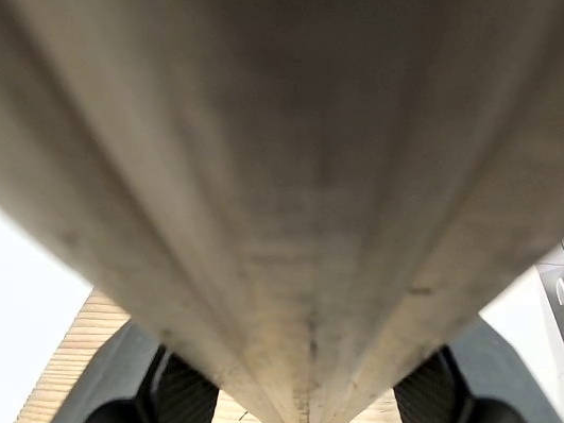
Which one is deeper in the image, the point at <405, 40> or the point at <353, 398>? the point at <353, 398>
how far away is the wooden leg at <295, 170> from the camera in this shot around 35 mm
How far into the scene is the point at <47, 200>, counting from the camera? around 40 mm
